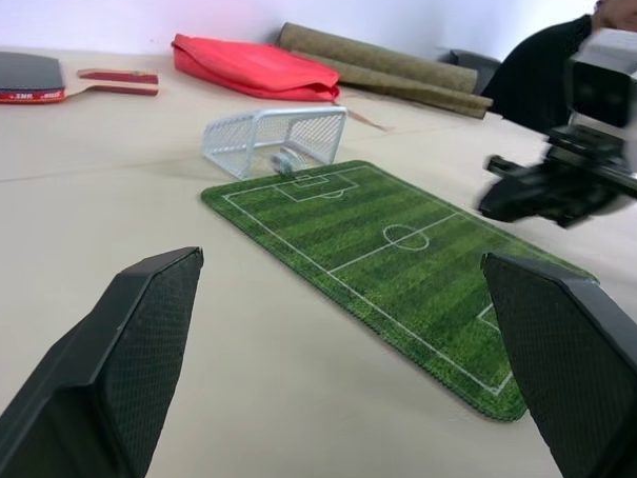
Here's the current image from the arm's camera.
spatial distance the spot at (555, 364) to the spot at (316, 40) (centimeters) = 81.5
camera-to-spot at (555, 364) distance (centimeters) = 7.4
camera depth of the spot at (611, 65) (centimeters) = 25.2
farther one between the spot at (299, 245) and the spot at (124, 290) = spot at (299, 245)
the spot at (301, 91) camera range (centimeters) = 59.0
the spot at (316, 40) camera distance (centimeters) = 78.4
distance from camera to the spot at (597, 320) (centimeters) = 6.6
